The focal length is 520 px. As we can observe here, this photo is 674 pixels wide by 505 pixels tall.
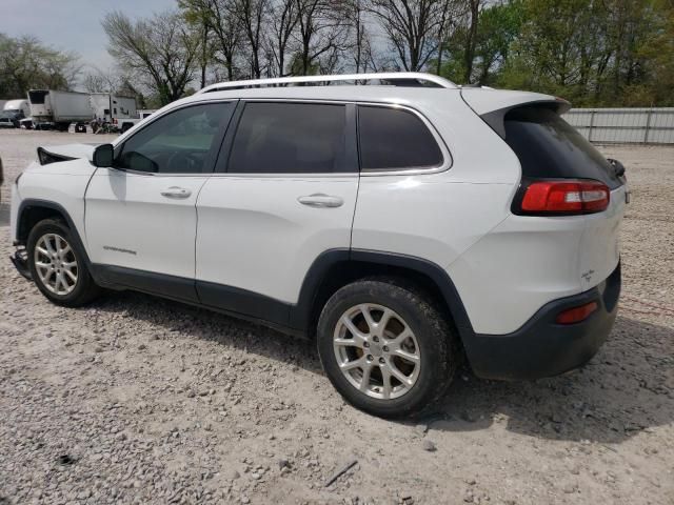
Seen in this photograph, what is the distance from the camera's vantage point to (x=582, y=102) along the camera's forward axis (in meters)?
35.8

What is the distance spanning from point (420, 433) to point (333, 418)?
1.62 feet

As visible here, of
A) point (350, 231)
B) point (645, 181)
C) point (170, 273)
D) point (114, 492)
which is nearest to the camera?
point (114, 492)

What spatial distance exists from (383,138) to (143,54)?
50.6 m

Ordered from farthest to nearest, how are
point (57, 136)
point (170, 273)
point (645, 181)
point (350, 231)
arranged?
point (57, 136) > point (645, 181) > point (170, 273) > point (350, 231)

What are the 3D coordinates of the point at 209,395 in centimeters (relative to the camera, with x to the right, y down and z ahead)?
(-78, 86, 313)

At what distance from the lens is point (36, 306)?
441 centimetres

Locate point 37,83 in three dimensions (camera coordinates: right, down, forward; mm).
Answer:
(-36870, -20800, 63688)

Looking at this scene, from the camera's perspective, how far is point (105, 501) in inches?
90.2

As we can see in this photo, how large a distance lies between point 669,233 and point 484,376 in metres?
5.77

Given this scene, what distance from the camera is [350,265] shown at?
9.70 feet

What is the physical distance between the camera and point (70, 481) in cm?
240

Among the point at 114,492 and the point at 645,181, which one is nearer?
the point at 114,492

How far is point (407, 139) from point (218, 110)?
1.45 metres

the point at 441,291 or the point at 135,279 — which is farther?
the point at 135,279

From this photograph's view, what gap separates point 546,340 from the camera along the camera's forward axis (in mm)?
2438

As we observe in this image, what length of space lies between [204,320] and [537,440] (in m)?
2.62

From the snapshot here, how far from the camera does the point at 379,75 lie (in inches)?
122

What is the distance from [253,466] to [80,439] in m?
0.94

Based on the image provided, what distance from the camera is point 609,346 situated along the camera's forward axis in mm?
3717

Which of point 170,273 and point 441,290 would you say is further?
point 170,273

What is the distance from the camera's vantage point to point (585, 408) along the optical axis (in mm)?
3000

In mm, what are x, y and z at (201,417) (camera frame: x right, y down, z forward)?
(-763, 930, 2920)
